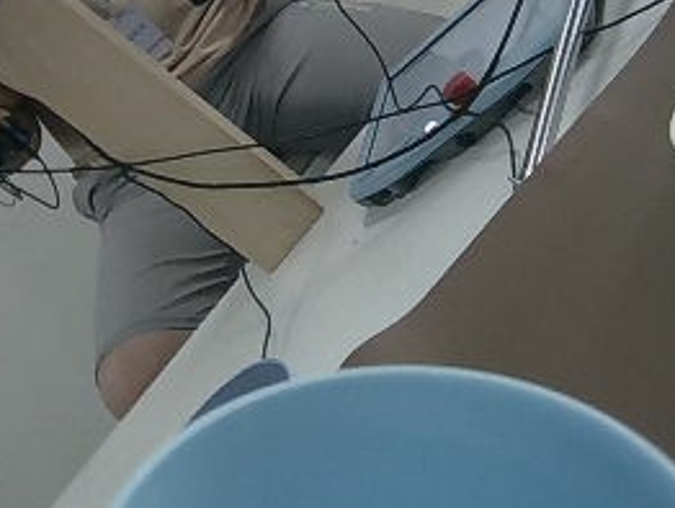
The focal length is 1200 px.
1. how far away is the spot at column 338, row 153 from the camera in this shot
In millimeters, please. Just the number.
1468
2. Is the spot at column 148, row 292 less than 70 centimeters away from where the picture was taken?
No.
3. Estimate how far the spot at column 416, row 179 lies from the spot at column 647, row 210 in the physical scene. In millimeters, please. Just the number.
557
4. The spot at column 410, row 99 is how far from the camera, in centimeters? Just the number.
115.8
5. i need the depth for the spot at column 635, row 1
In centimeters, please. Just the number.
95.8
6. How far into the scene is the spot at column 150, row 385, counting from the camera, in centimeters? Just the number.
138.0
